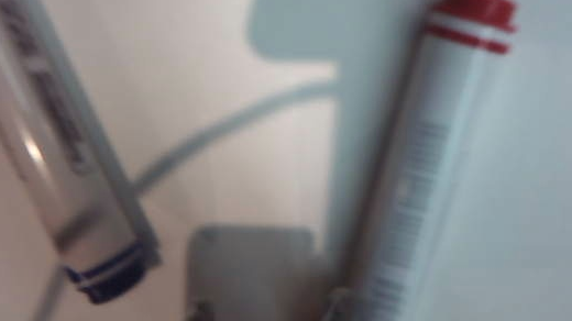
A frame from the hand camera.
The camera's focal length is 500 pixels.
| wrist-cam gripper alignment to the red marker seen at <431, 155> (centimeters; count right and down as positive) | 3.1, -2.2 |
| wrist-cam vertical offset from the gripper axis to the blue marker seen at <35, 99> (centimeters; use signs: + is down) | -2.8 |
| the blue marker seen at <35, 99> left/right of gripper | left |
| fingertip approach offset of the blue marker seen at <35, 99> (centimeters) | 2.7 |
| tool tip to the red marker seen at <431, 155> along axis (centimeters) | 1.8 |
